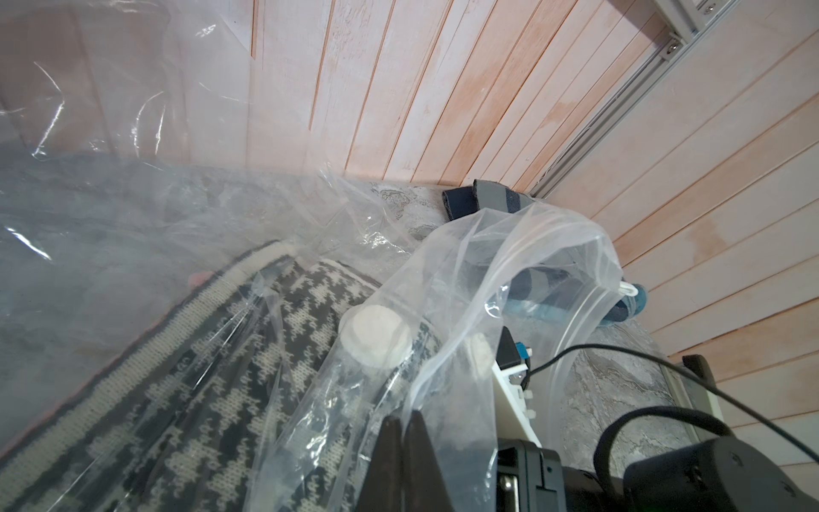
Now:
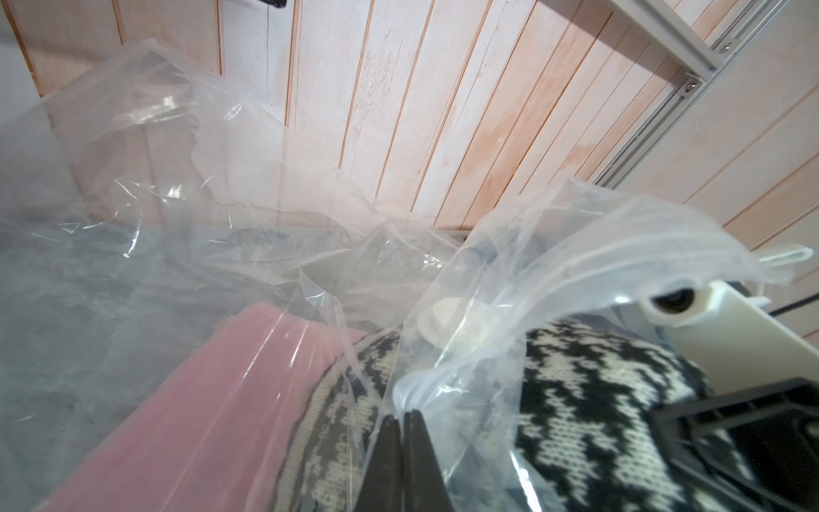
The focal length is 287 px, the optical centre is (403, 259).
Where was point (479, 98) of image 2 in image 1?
[465, 39]
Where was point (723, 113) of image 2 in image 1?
[697, 79]
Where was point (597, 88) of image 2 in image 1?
[584, 40]
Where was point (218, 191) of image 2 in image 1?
[177, 122]
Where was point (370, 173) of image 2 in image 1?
[347, 114]
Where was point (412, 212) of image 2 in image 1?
[390, 162]
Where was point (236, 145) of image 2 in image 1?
[196, 68]
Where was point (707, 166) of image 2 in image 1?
[676, 132]
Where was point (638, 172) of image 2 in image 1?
[613, 135]
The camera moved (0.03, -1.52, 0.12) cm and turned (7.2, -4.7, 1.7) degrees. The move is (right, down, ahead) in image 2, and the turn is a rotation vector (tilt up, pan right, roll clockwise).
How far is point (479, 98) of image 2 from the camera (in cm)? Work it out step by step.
In image 1: (465, 39)
Lens distortion: small, but non-square pixels can throw off triangulation
Depth ≈ 41.4 cm
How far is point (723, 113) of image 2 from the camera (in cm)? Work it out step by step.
In image 1: (697, 79)
Lens distortion: small, but non-square pixels can throw off triangulation
Depth ≈ 50.9 cm
